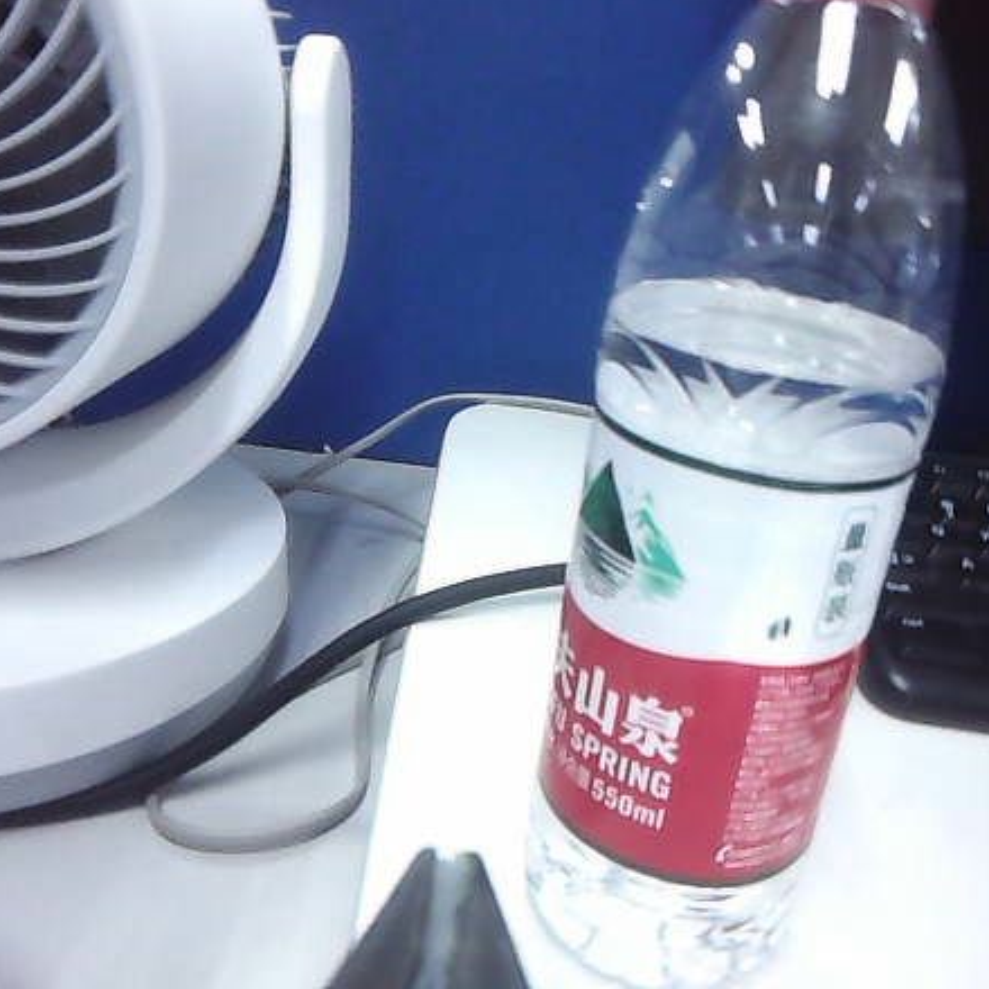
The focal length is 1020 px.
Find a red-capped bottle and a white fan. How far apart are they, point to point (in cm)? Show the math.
Red-capped bottle: at (776, 349), depth ~ 16.8 cm
White fan: at (50, 118), depth ~ 24.6 cm
Difference across the image ~ 16.9 cm
Depth difference = 24.6 - 16.8 = 7.8 cm
Distance = sqrt(difference across the image**2 + depth difference**2) = sqrt(16.9**2 + 7.8**2) = 18.6 cm
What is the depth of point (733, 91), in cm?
17.1
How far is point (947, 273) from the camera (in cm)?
17.3
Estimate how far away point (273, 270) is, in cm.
51.0
